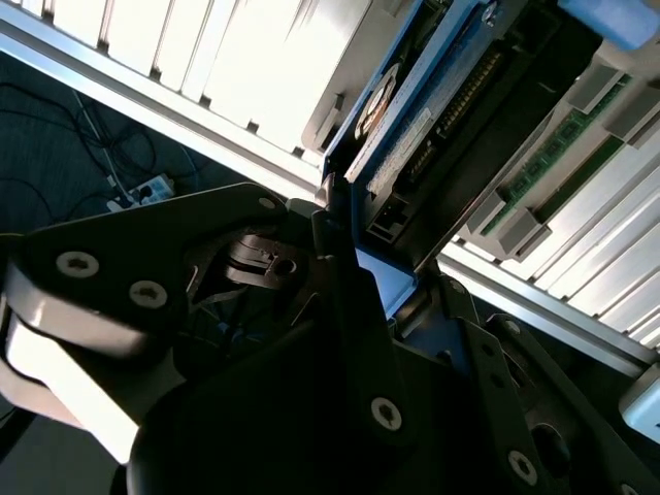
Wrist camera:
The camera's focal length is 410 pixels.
How far away from the viewer does the surface at (381, 211) sit?
=> Roughly 130mm
How far away from the viewer does the surface at (515, 299) sit?
=> Roughly 386mm
How far away from the viewer does the surface at (606, 304) sit?
=> Roughly 379mm
How far away from the viewer does the surface at (226, 417) sit?
=> Roughly 61mm
How far away from the viewer does the surface at (460, 264) sit?
=> Roughly 371mm
How far away from the viewer does the surface at (249, 221) sit?
=> Roughly 102mm
What's the range from the camera to the surface at (587, 125)?
=> Roughly 264mm
